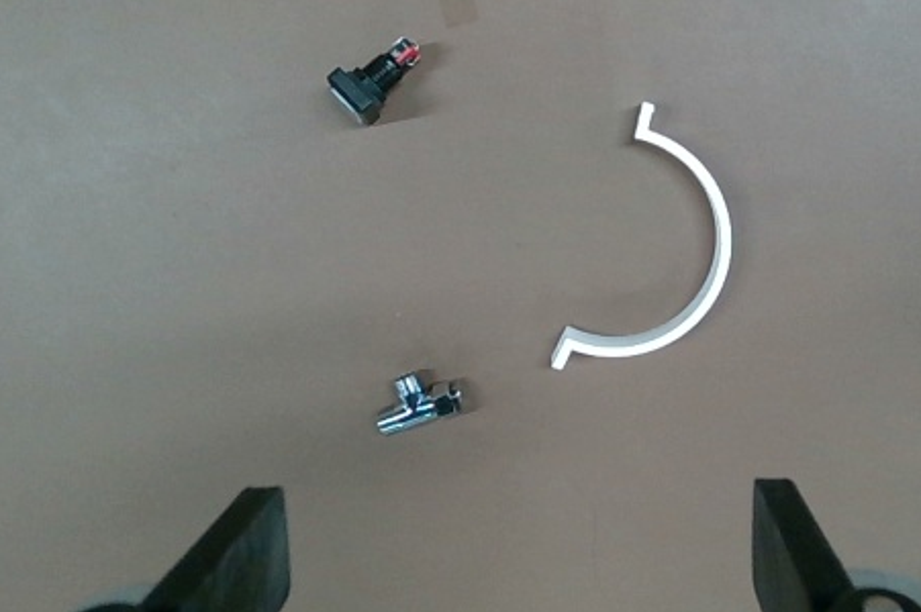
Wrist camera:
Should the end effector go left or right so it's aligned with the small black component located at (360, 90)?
left
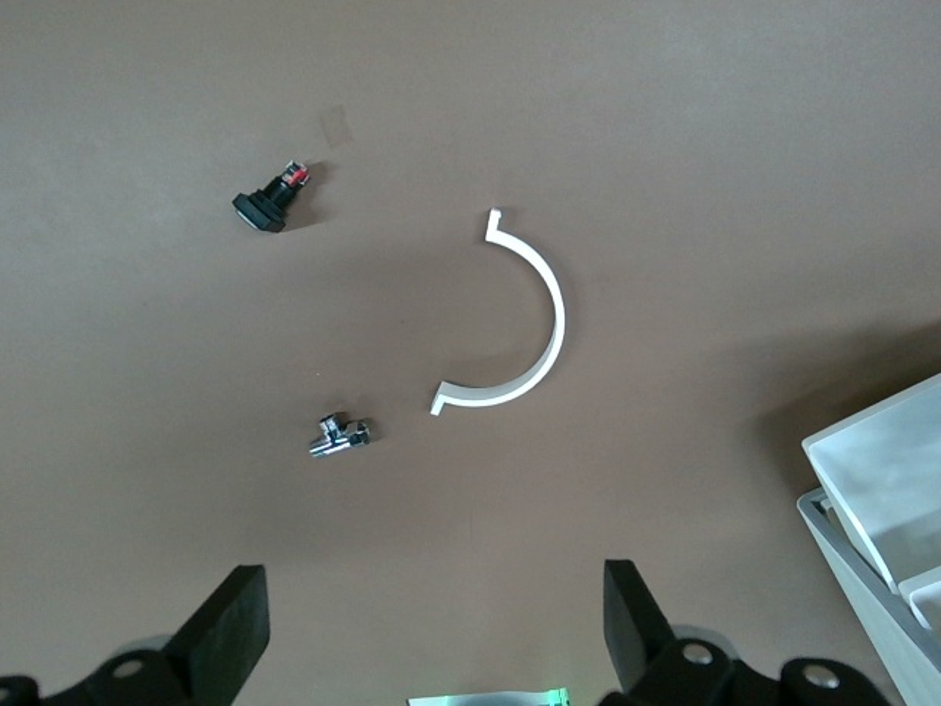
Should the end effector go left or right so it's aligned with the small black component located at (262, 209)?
left
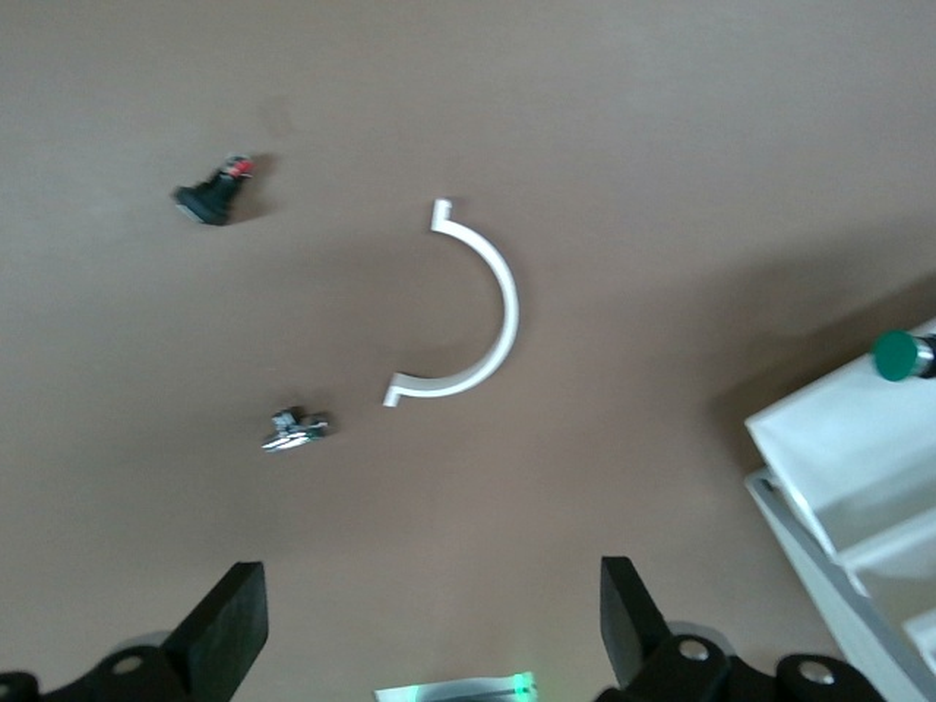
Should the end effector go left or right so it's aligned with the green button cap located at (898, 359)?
right
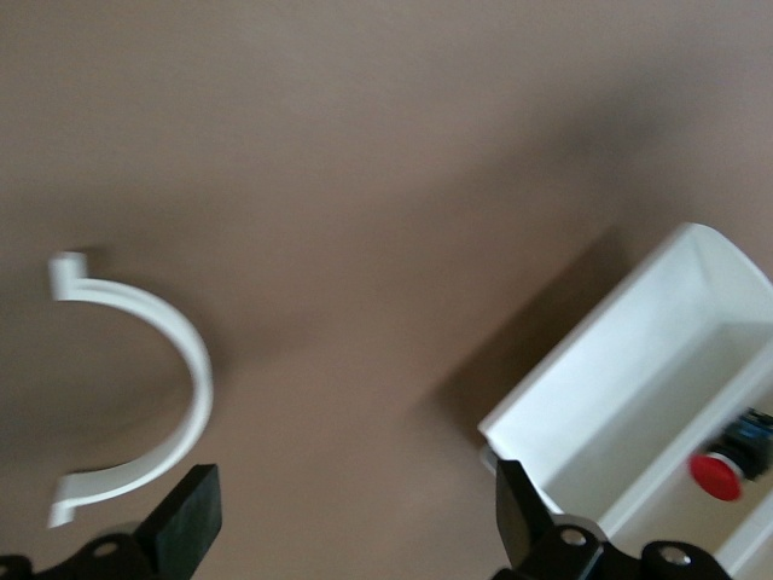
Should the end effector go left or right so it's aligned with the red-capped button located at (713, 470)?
right
